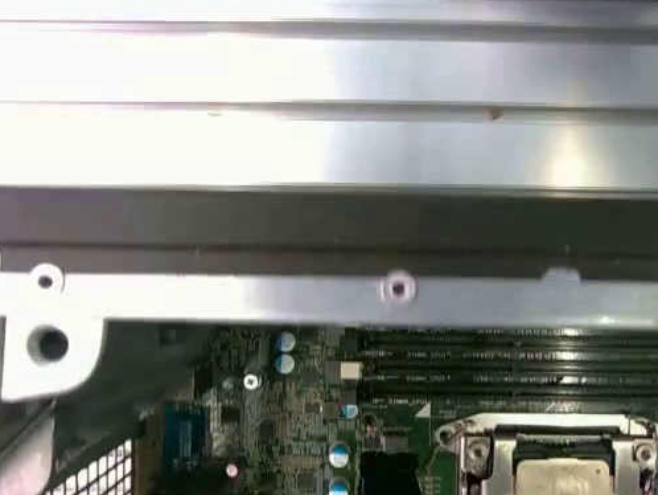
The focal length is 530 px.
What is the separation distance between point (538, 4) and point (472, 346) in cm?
16.9

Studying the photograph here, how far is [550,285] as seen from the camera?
0.237 ft

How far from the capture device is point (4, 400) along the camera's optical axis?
0.078 metres

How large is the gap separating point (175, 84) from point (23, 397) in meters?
0.210

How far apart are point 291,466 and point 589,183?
19.1cm

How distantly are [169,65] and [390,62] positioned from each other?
10.7cm

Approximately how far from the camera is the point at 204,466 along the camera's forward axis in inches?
8.54

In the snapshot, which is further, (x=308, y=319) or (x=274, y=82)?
(x=274, y=82)

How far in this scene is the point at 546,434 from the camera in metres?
0.209

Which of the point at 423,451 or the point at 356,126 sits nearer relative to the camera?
the point at 423,451

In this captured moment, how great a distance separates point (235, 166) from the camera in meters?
0.256

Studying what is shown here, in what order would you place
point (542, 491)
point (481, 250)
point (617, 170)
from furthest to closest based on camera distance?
point (617, 170)
point (542, 491)
point (481, 250)

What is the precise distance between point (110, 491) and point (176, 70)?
0.615 ft

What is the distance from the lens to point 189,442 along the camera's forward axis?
0.213 meters

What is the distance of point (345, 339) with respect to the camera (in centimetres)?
20.4

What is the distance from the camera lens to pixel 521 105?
255mm

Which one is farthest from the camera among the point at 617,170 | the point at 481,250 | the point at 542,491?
the point at 617,170

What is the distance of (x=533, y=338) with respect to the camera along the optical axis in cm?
21.4

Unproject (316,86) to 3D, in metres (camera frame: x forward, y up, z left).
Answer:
(0.258, 0.077, 0.006)

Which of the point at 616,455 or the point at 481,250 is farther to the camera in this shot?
the point at 616,455

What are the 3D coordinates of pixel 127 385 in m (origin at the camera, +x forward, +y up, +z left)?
(0.127, -0.034, 0.049)

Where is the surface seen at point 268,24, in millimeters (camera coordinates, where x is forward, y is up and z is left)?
(260, 108, 29)
